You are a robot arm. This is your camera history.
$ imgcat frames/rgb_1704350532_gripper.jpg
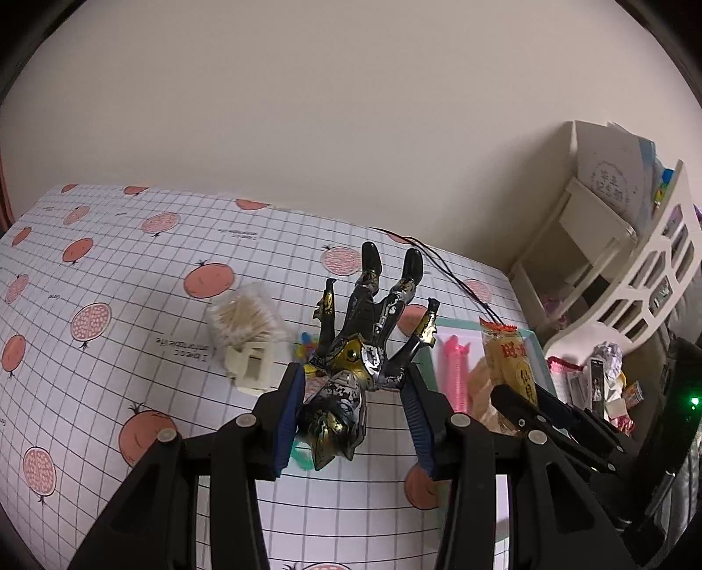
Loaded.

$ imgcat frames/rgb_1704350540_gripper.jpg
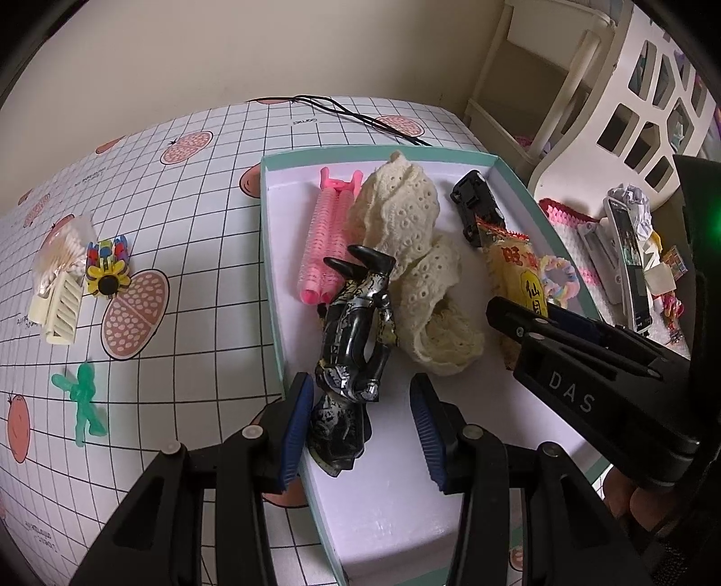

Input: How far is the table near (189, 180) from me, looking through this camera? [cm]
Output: 20.9
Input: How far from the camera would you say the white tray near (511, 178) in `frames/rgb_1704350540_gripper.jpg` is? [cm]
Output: 22.1
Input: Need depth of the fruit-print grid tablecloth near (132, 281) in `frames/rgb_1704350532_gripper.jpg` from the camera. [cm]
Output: 28.2
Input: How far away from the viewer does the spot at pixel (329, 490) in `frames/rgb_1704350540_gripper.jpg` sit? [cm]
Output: 12.1
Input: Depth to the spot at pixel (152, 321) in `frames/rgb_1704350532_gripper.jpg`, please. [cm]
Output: 25.9
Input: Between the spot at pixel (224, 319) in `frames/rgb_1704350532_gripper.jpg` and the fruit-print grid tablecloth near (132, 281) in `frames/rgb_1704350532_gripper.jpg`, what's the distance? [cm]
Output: 17.6
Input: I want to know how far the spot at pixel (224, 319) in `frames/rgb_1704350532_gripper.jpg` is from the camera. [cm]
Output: 26.2
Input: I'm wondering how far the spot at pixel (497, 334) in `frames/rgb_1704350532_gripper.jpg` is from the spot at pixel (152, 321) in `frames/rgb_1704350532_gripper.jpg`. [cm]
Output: 35.8
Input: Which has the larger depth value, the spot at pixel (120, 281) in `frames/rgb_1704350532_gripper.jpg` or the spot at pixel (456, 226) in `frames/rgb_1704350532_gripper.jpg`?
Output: spot at pixel (456, 226) in `frames/rgb_1704350532_gripper.jpg`
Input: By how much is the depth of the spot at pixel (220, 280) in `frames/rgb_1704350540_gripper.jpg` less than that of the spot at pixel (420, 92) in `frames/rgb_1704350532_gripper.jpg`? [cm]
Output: 18.9
